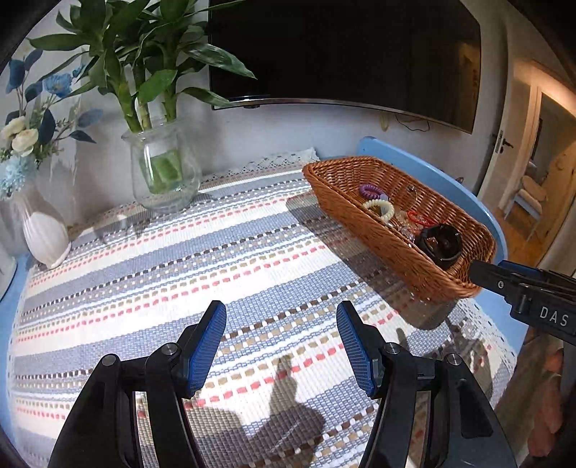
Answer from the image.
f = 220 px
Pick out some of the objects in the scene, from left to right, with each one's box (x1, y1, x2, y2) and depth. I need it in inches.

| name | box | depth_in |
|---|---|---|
| striped woven tablecloth | [7, 150, 516, 468] | 6.5 |
| glass vase | [122, 119, 202, 214] | 12.2 |
| brown wicker basket | [303, 157, 495, 302] | 14.1 |
| blue chair | [357, 137, 508, 264] | 13.8 |
| purple coil hair tie | [359, 184, 384, 200] | 15.0 |
| cream coil hair tie | [363, 199, 395, 224] | 11.5 |

